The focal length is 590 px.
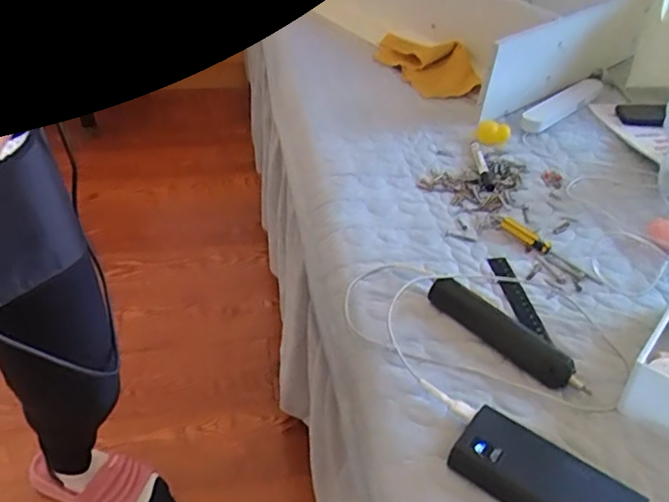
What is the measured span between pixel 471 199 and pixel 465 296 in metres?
0.237

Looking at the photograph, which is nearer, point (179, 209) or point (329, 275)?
point (329, 275)

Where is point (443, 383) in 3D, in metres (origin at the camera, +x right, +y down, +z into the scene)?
(0.104, 0.126, 0.564)

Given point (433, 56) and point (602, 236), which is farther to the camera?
point (433, 56)

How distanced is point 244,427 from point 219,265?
0.391m

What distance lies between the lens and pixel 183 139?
1687 millimetres

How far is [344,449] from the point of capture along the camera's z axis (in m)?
0.573

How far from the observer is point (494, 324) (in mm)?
607

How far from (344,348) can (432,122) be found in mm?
495

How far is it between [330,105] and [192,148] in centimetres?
74.4

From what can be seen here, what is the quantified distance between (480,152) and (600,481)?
55.3 centimetres

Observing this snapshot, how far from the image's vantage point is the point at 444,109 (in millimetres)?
1027

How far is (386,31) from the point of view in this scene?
120.7 centimetres

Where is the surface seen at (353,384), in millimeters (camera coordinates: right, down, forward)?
(19, 134, 594)

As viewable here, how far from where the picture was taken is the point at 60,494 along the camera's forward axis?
2.940ft

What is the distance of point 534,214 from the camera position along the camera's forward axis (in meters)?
0.793

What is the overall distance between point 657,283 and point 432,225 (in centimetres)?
27.2

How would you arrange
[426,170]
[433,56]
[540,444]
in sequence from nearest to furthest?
[540,444]
[426,170]
[433,56]

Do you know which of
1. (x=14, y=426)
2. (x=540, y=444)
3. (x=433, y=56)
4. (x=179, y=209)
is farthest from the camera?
(x=179, y=209)

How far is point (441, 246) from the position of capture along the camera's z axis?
0.733m

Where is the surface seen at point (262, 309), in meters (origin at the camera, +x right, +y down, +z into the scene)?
(-0.149, 0.122, 1.231)

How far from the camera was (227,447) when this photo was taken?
101.6cm

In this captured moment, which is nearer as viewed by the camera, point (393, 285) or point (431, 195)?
point (393, 285)
